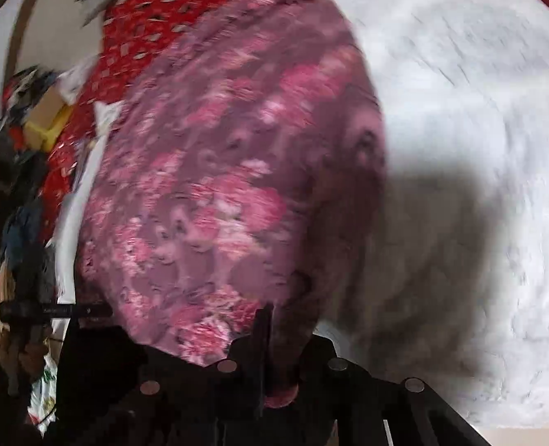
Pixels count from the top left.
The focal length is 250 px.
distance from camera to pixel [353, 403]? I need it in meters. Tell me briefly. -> I'd estimate 0.055 m.
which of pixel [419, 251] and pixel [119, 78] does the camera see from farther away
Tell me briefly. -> Pixel [119, 78], I'd say.
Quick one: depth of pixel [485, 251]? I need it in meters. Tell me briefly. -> Looks like 0.069 m.
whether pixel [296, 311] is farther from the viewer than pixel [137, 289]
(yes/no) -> No.
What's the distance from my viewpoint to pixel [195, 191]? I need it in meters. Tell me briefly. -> Somewhere near 0.163 m.
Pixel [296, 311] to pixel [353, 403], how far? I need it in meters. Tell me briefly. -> Somewhere around 0.049 m.
